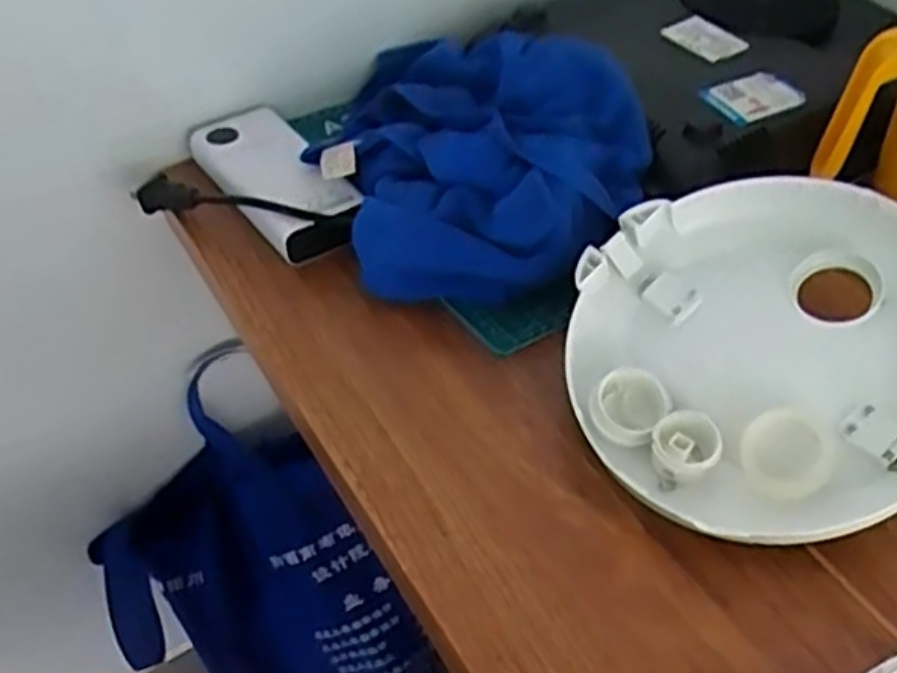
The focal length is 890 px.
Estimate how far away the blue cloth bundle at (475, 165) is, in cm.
60.0
